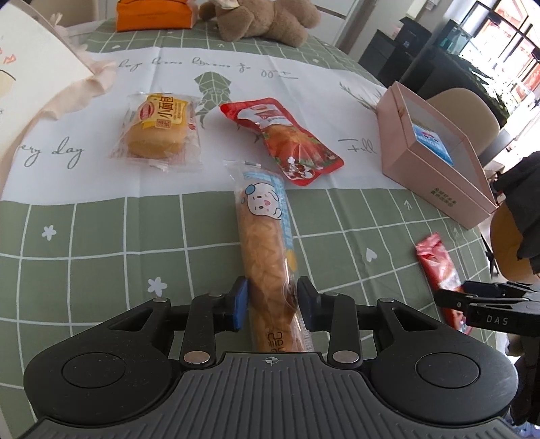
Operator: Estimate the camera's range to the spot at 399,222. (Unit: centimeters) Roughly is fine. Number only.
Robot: 27
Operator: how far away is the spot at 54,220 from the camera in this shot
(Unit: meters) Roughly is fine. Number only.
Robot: 0.15
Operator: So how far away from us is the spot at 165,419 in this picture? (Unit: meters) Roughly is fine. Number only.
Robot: 0.04
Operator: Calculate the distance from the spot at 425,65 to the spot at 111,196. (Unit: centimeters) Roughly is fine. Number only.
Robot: 256
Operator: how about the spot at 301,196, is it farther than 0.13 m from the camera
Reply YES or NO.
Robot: YES.
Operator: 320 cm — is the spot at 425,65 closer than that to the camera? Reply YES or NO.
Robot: YES.
